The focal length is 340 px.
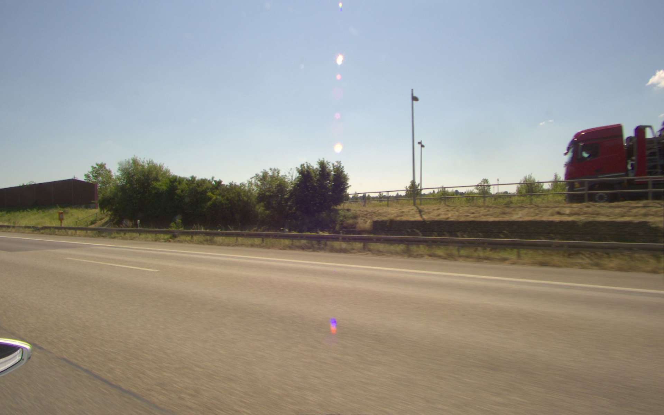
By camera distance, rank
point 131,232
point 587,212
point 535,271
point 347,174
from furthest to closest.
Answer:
1. point 131,232
2. point 347,174
3. point 587,212
4. point 535,271

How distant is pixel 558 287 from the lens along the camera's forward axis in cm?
759

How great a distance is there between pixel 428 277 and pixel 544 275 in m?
3.25

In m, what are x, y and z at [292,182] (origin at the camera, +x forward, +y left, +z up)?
(21.34, 2.53, 1.92)

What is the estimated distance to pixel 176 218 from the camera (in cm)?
2774

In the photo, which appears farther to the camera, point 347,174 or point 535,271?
point 347,174

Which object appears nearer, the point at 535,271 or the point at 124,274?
the point at 124,274

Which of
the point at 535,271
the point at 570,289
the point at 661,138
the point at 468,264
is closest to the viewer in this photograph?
the point at 570,289

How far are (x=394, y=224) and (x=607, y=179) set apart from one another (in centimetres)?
897

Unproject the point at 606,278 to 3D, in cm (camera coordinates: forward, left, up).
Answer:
(866, -700, -159)

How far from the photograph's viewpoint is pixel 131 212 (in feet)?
101

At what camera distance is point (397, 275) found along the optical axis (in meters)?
9.06

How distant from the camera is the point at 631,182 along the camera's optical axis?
1577 cm

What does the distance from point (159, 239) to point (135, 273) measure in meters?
14.1

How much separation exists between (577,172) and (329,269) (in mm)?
13958

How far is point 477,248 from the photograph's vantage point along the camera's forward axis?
12.4 m

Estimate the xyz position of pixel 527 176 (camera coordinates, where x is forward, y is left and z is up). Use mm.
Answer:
(44082, -25380, 4593)

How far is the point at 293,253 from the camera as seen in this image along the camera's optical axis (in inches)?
574

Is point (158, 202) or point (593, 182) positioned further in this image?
point (158, 202)

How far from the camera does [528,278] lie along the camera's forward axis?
28.3 ft

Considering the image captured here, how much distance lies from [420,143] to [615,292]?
84.3 ft

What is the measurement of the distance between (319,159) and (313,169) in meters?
0.72

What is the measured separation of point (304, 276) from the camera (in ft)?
28.8
